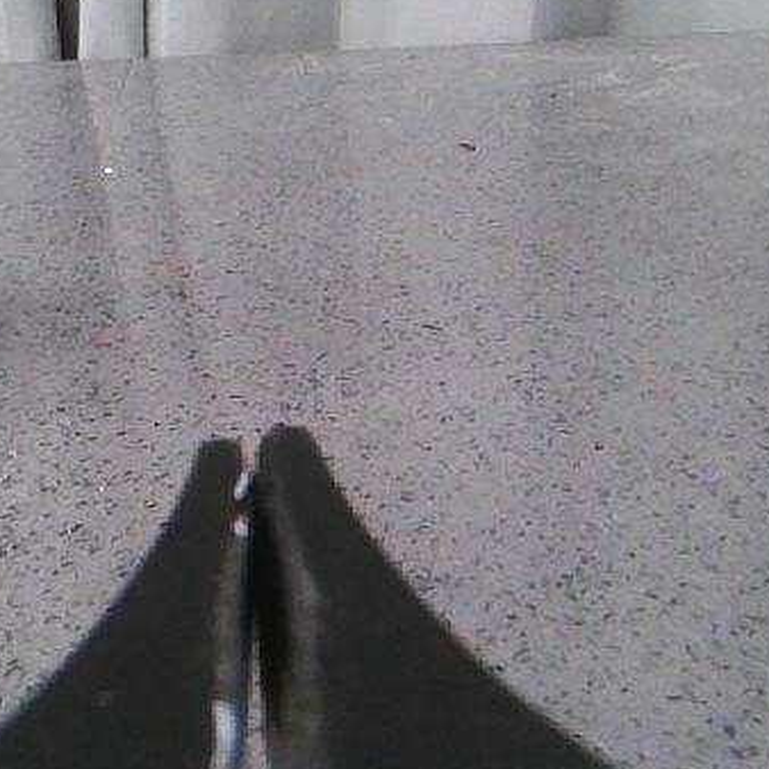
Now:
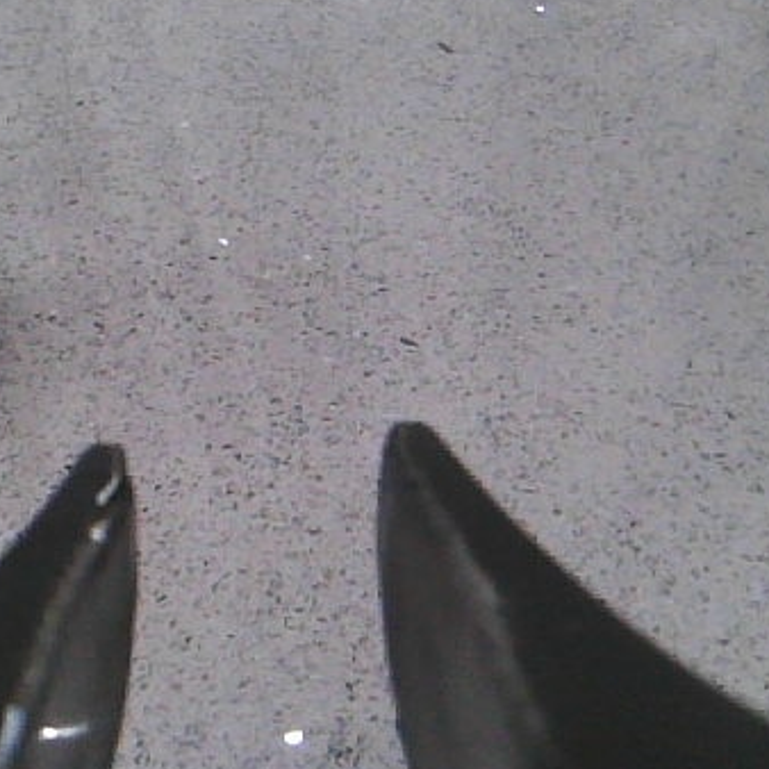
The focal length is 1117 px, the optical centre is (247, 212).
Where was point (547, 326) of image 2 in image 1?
[580, 318]
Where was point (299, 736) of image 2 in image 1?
hidden
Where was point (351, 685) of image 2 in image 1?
hidden
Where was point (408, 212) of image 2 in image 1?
[431, 244]
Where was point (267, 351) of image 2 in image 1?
[281, 332]
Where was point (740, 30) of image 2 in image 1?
[760, 138]
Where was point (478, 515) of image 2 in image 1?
on the gripper
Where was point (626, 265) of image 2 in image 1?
[661, 278]
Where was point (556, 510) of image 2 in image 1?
[598, 446]
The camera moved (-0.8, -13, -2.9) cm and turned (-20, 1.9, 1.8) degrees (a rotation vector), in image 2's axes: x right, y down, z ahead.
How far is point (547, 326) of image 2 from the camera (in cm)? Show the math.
Same point in image 1: (580, 318)
Lens distortion: small
Corrected for the turn = (580, 318) rotated by (20, -1.9, -1.8) degrees = (546, -88)
Shift in y = -88 − 326 = -414 px
Pixels from centre = -88 − 212 = -300 px
Depth = (focal length × move down − pixels from centre × move ahead) ÷ shift = (1117 × (-13) − (-300) × (-2.9)) ÷ (-414) = (-14521 − 870) ÷ (-414) = -15391 ÷ (-414) = 37.2 cm
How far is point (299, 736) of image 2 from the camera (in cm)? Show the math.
Same point in image 1: hidden, so can't triangulate
Depth by eye ≈ 27.8 cm
